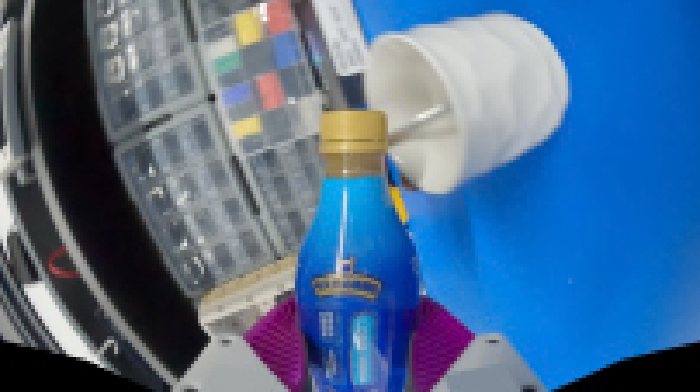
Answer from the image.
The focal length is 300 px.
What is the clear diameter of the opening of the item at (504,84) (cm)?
7.4 centimeters.
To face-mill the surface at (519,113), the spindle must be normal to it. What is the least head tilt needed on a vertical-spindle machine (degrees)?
89°.
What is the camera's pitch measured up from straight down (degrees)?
76°.
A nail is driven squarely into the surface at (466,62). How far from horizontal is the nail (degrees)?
2°.
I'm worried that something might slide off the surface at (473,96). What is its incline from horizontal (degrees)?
89°.
